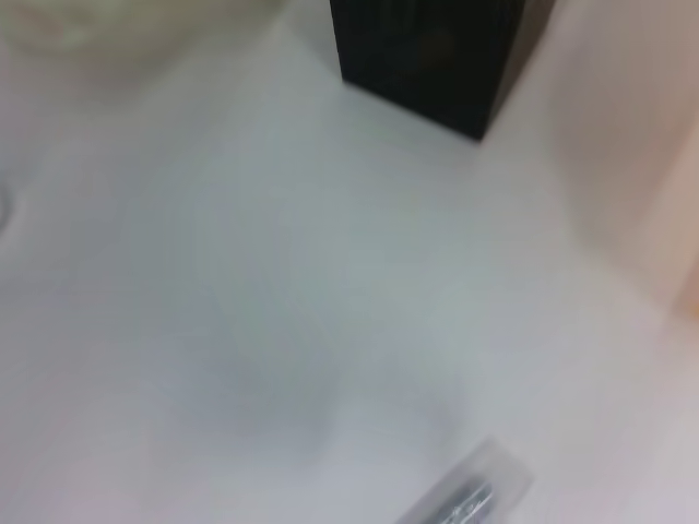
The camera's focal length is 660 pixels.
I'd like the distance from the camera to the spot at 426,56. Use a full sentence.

Seen from the camera, the spot at 426,56 lies at a depth of 25.0 centimetres.

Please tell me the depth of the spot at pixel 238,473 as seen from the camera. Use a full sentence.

The camera sees the spot at pixel 238,473 at a depth of 27.1 centimetres.

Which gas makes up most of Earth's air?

Nitrogen

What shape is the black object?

Boxy, with straight edges

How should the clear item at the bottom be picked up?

Gently, gripping across its narrow width

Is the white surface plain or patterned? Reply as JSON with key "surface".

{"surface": "plain"}

